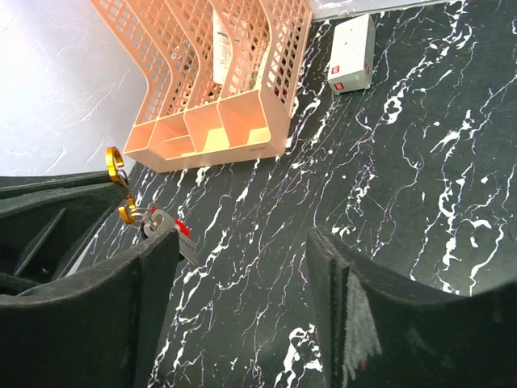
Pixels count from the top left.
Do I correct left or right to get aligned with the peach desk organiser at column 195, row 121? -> Left!
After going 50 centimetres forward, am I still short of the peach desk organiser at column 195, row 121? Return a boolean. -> false
